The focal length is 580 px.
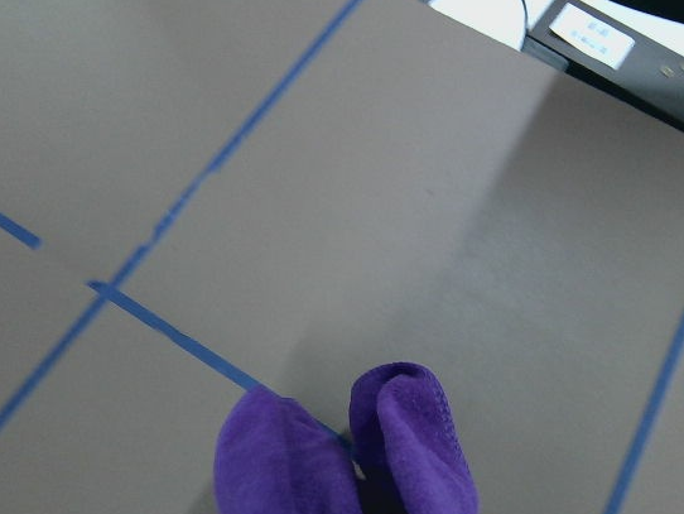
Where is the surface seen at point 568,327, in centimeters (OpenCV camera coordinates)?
(17.9, 5.6, 45.5)

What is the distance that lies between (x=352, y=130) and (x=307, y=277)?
146 millimetres

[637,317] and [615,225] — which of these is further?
[615,225]

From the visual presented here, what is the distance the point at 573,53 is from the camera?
571 millimetres

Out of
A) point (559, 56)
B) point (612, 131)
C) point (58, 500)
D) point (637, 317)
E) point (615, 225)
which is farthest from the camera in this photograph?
point (559, 56)

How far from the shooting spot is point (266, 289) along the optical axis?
46.6cm

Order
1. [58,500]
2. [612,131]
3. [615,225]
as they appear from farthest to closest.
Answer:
[612,131] → [615,225] → [58,500]

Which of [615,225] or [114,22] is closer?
[615,225]

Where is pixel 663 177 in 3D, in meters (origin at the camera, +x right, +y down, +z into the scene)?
(0.285, -0.071, 0.509)

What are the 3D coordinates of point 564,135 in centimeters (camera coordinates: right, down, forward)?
(20.3, -11.0, 52.6)

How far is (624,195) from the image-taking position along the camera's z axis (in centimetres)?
50.2

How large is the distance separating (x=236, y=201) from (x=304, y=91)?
12.7cm

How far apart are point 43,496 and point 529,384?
355 mm

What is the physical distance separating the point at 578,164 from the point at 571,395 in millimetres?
207

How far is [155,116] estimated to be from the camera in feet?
1.739

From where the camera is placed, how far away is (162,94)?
540 mm

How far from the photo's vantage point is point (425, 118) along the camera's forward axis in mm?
532

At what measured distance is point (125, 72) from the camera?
1.800 ft

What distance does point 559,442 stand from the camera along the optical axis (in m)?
0.420

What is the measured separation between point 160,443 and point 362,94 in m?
0.343

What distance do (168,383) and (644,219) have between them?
1.352 feet

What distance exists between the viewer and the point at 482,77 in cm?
55.1

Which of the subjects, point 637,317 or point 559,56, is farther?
point 559,56
